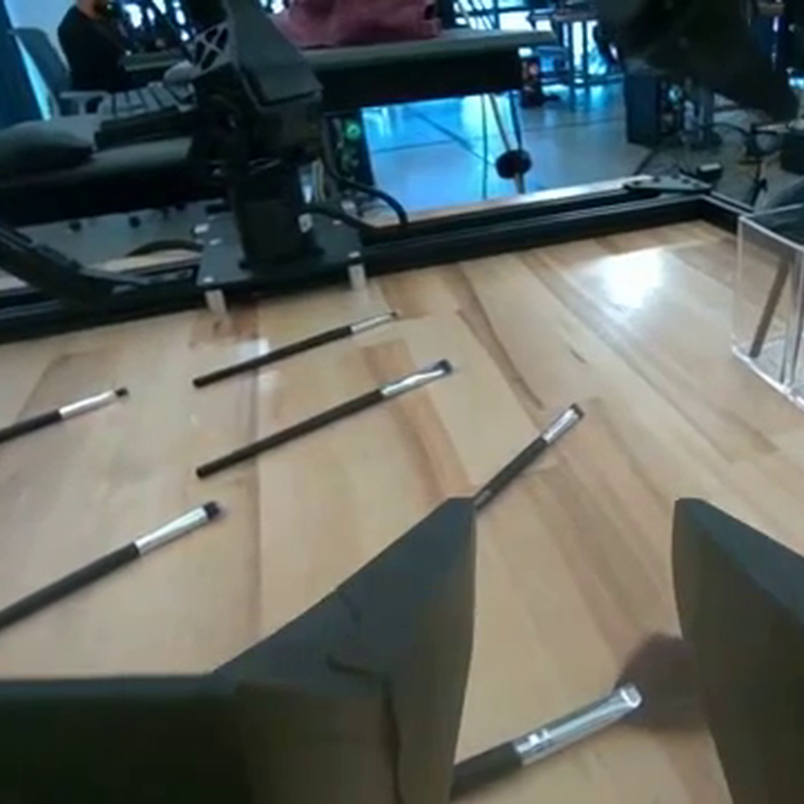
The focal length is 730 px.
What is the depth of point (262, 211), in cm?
54.1
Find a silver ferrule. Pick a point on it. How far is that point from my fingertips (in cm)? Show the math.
Where the fingertips would meet: pixel (582, 528), depth ≈ 10.9 cm
Silver ferrule: pixel (570, 729), depth ≈ 21.3 cm
Forward = object depth − fingertip depth = 21.3 − 10.9 = 10.4 cm
Right of the fingertips ≈ 0.7 cm
Down from the fingertips ≈ 7.7 cm
Distance = √(forward² + right² + down²) = √(10.4² + 0.7² + 7.7²) = 13.0 cm
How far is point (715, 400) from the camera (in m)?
0.370
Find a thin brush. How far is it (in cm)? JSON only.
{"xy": [655, 702], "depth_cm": 22.0}
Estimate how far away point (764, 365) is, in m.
0.395
